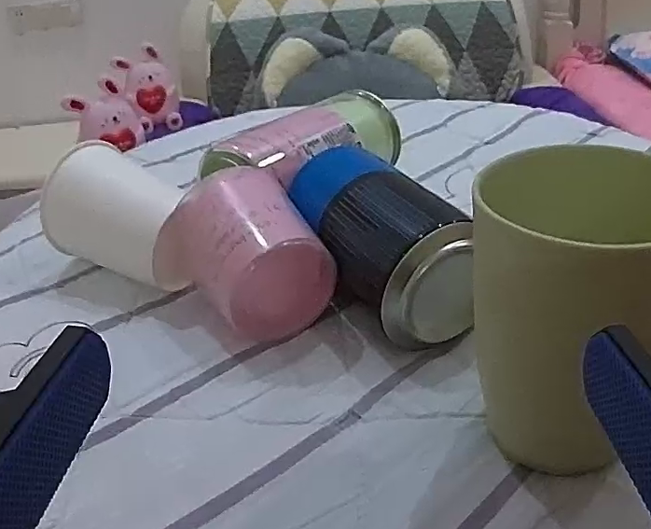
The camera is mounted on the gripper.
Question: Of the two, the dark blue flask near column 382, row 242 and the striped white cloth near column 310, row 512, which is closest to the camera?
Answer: the striped white cloth

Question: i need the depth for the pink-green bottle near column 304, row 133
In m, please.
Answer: about 0.342 metres

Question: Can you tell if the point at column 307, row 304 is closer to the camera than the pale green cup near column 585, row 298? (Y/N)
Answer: N

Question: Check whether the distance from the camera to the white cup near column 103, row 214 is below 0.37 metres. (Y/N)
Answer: Y

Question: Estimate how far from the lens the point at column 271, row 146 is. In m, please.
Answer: about 0.325 metres

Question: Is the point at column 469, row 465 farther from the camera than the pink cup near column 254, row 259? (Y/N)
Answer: N

